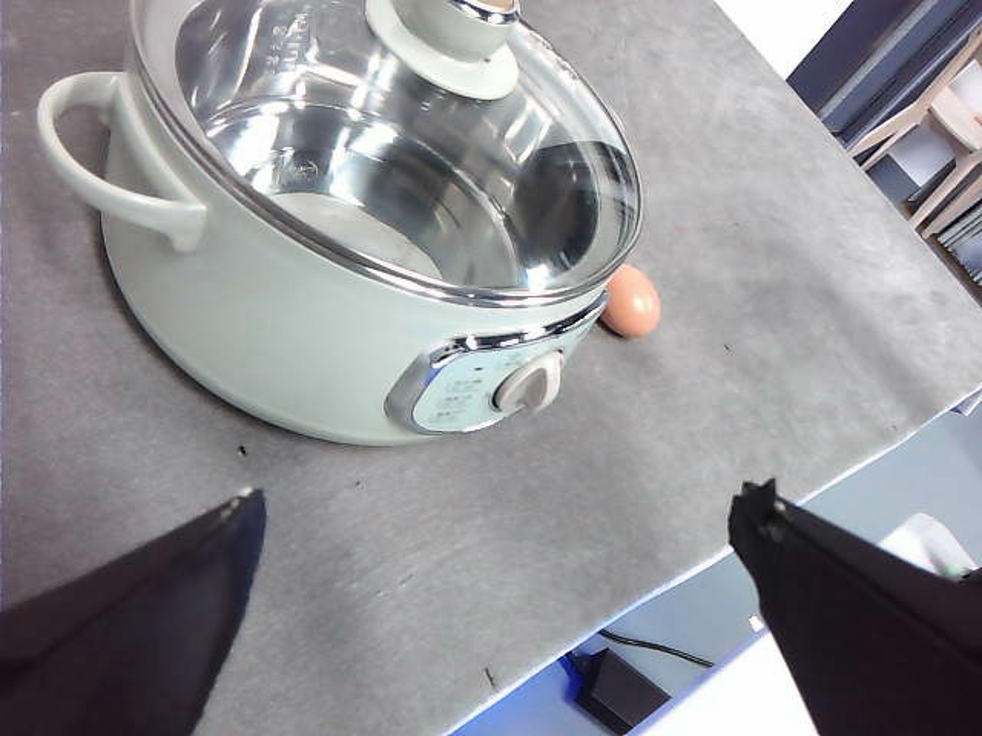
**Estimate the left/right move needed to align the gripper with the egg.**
Just about 92mm to the right.

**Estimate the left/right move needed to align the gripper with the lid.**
Just about 59mm to the left.

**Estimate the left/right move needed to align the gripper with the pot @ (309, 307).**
Just about 73mm to the left.

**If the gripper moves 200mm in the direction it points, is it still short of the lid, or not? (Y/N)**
Y

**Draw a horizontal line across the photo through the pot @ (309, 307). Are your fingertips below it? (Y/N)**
Y.

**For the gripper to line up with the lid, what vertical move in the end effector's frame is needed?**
55mm up.

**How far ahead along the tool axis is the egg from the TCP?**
373mm ahead.

